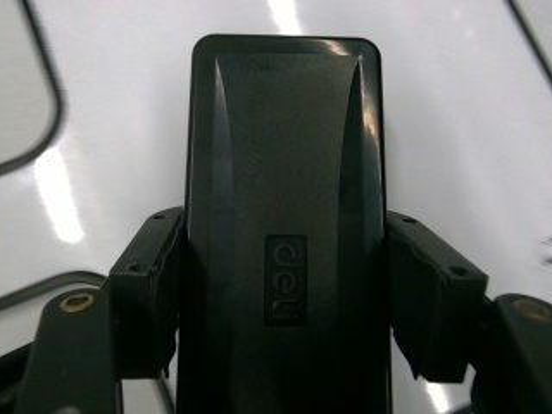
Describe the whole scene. A black rectangular object with the word "deli" on it sits between two dark gripper fingers. Behind it is a shiny, pale surface with bright reflections, and dark cables run across parts of it.
in the picture how much farther away the surface at 492,275 is than the point located at 282,214
[centimeters] Tell me briefly. My estimate is 5.0cm.
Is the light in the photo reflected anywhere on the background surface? Yes, bright streaks of light reflect off the glossy pale surface.
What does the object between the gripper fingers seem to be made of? It seems to be made of black plastic.
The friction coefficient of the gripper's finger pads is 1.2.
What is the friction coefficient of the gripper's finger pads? It is 1.2.
